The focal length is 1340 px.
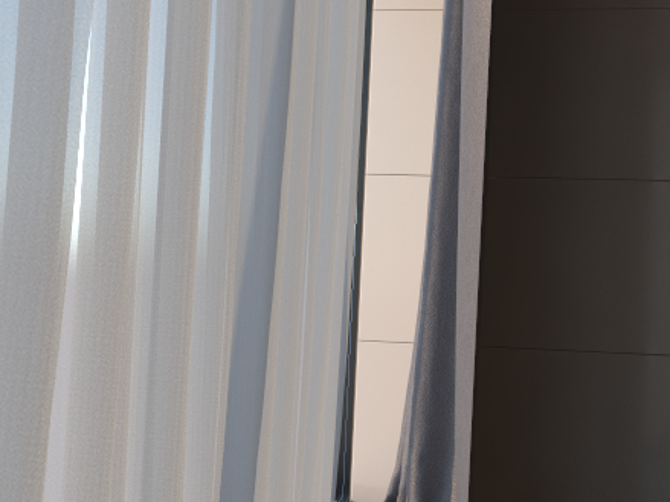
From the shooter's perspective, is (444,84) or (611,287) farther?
(611,287)

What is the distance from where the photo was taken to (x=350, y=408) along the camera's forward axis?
5734 mm

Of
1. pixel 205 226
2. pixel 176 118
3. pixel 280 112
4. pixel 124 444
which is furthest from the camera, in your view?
pixel 280 112

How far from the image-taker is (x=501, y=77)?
18.0 feet

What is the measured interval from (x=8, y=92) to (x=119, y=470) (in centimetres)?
46

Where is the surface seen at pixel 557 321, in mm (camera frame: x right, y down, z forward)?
(897, 284, 5359)

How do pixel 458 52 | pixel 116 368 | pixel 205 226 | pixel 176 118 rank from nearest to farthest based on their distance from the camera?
pixel 116 368
pixel 176 118
pixel 205 226
pixel 458 52

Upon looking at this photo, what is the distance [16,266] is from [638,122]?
4681 mm

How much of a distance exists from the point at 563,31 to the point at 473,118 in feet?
6.73

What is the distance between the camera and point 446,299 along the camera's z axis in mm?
3841

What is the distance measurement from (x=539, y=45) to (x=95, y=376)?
4.57 m

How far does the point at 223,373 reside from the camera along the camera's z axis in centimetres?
162

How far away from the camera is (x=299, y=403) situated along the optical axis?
271cm

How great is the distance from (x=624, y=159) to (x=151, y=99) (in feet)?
13.7

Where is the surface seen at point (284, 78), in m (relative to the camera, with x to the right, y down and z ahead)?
(-0.07, -0.25, 1.98)

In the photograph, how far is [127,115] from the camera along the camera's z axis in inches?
43.7

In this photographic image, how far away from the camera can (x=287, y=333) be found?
8.04 feet

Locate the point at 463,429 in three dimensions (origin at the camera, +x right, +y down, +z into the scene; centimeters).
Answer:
(33, 46, 348)

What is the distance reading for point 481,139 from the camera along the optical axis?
11.4 feet

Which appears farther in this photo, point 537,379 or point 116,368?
point 537,379

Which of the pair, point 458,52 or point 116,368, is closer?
point 116,368

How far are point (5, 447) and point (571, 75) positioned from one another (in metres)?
4.76

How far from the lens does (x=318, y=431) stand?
303cm
